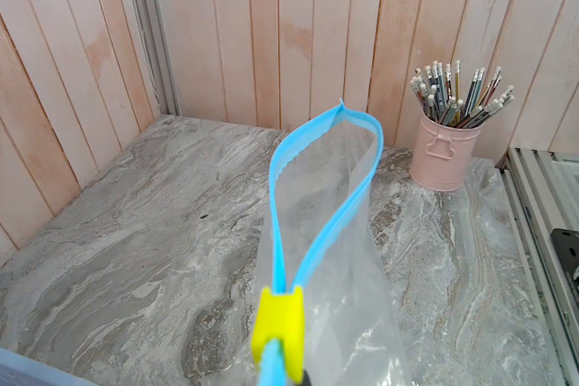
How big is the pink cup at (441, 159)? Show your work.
Actual size ~ 10.4 cm
Edges: (434, 190), (449, 127)
Size in pixels = sqrt((449 - 434)**2 + (190 - 127)**2) = 65 px
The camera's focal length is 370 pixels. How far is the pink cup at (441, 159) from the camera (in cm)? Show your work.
Depth = focal length * actual size / size in pixels = 370 * 10.4 / 65 = 59.2 cm
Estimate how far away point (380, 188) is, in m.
0.616
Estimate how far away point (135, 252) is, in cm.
51.8
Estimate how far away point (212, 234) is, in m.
0.543
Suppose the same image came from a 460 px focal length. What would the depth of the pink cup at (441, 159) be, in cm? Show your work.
Depth = focal length * actual size / size in pixels = 460 * 10.4 / 65 = 73.6 cm
